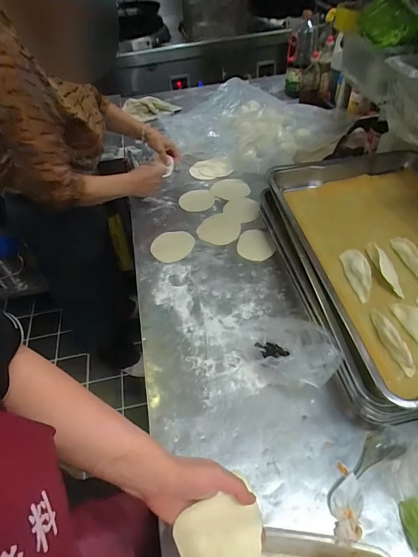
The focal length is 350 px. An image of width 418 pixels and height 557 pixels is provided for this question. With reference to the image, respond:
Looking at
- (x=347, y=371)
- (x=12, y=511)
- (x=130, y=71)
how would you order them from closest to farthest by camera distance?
(x=12, y=511), (x=347, y=371), (x=130, y=71)

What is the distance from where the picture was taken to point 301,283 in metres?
0.794

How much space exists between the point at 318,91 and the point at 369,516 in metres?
1.323

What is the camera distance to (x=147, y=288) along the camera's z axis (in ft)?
2.587

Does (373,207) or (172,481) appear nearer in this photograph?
(172,481)

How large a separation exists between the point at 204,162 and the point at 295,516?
931mm

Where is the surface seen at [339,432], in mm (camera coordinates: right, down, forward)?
(216, 255, 578)

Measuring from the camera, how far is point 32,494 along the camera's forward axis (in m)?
0.220

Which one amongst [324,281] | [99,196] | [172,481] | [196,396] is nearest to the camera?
[172,481]

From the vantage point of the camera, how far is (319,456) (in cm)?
55.8

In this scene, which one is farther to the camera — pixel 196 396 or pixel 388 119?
pixel 388 119

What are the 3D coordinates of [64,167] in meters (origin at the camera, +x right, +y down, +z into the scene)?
(-0.329, -0.254, 0.793)

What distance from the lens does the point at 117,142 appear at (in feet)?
3.882

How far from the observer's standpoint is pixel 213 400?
61.7 centimetres

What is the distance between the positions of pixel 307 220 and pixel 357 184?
166mm

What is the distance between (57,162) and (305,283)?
0.614 meters

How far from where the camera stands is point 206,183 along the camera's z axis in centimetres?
105.3

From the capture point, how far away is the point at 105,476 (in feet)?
1.241

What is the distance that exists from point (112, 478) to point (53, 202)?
0.685 meters

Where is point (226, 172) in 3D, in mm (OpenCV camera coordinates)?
(55, -321, 1060)

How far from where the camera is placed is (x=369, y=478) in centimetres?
52.4

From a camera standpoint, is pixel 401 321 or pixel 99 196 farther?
pixel 99 196

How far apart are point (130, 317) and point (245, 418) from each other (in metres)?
1.054
